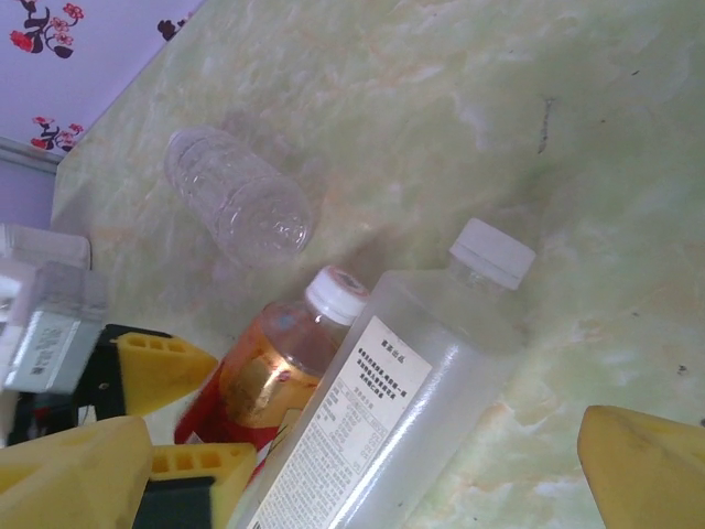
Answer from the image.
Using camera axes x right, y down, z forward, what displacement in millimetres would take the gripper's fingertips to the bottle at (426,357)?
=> [24, -3, 61]
